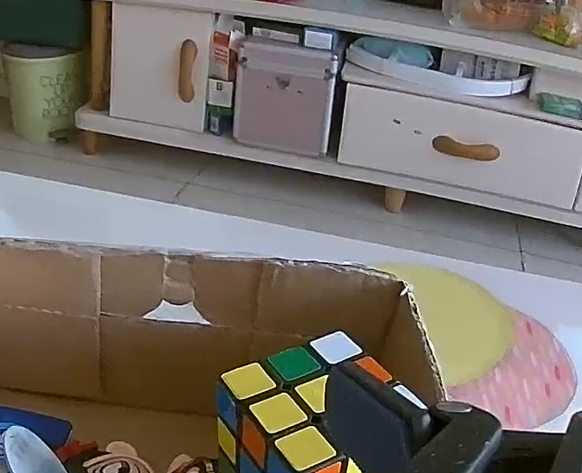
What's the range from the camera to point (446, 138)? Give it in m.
About 1.33 meters.
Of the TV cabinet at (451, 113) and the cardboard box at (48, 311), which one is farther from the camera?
The TV cabinet.
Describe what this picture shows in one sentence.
A puzzle cube and other small items sit in an open cardboard box on a white surface, with dark gripper parts at the lower right and a low white cabinet with wooden handles in the background.
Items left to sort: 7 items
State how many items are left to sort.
7 items
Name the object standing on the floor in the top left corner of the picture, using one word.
Bin
